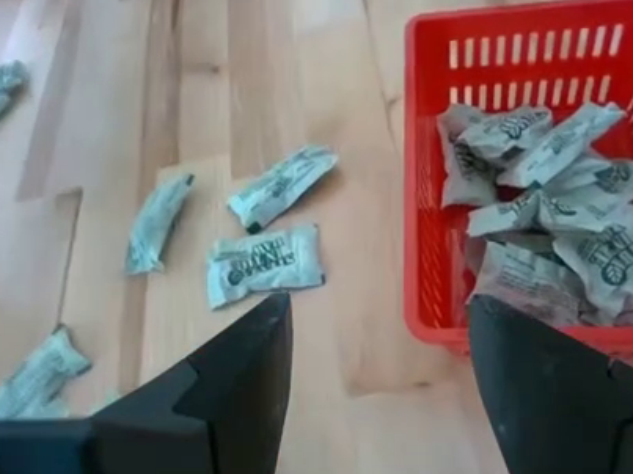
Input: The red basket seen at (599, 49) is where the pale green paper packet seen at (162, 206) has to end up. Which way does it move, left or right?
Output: right
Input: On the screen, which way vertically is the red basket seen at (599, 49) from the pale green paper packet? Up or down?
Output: up
